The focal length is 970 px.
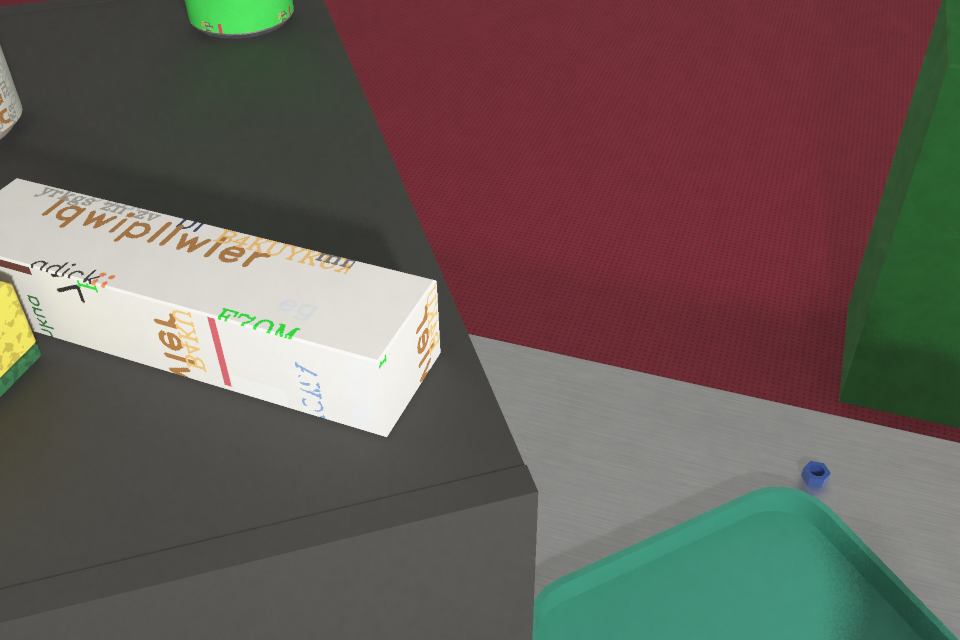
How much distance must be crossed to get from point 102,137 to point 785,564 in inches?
22.57

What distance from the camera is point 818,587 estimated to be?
734 millimetres

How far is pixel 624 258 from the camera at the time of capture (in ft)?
7.791

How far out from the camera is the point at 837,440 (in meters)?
0.850

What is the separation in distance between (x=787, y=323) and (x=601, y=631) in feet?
5.280

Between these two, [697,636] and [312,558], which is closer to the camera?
[312,558]

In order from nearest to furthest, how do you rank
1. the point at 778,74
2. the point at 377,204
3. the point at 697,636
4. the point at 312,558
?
the point at 312,558 → the point at 377,204 → the point at 697,636 → the point at 778,74

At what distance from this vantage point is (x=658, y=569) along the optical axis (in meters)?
0.748

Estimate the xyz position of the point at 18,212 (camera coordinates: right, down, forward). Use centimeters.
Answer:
(-18.7, -4.4, 39.3)

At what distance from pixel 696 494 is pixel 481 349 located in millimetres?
255

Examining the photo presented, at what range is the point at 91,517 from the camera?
0.322 meters

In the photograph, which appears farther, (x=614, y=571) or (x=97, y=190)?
(x=614, y=571)

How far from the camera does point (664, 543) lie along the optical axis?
0.747m

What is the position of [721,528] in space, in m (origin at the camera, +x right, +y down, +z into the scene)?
(0.194, 0.167, 0.776)

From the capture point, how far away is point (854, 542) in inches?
29.04

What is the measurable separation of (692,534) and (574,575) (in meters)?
0.107

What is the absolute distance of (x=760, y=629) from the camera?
70.8 centimetres
